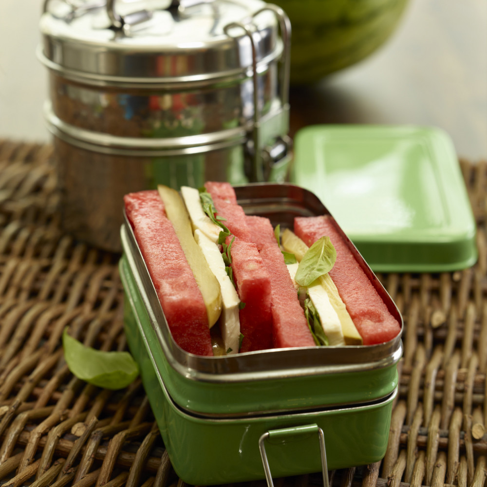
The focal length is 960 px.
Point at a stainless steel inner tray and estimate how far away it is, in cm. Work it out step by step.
Location: (276, 358)
Opposite edges: (124, 253), (399, 354)
Span in the image = sqrt((399 - 124)**2 + (354 - 253)**2) = 293 px
Physical span ~ 11.7 cm
Distance from the camera = focal length * physical span / span in the image = 960 * 11.7 / 293 = 38.3 cm
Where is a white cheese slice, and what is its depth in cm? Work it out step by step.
Location: (226, 292)
Opposite edges: (200, 230), (238, 350)
Span in the image = sqrt((238 - 200)**2 + (350 - 230)**2) = 126 px
Physical span ~ 5.3 cm
Distance from the camera = focal length * physical span / span in the image = 960 * 5.3 / 126 = 40.4 cm
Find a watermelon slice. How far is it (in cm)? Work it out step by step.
Location: (169, 272)
Opposite edges: (138, 192), (202, 354)
Span in the image = sqrt((202 - 138)**2 + (354 - 192)**2) = 174 px
Physical span ~ 7.5 cm
Distance from the camera = focal length * physical span / span in the image = 960 * 7.5 / 174 = 41.4 cm
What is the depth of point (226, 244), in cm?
43.4
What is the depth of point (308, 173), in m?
0.64
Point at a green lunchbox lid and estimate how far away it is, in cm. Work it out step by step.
Location: (391, 193)
Opposite edges: (301, 129), (476, 254)
Span in the image = sqrt((476 - 301)**2 + (254 - 129)**2) = 215 px
Physical span ~ 14.1 cm
Distance from the camera = focal length * physical span / span in the image = 960 * 14.1 / 215 = 63.0 cm
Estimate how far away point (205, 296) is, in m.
0.40
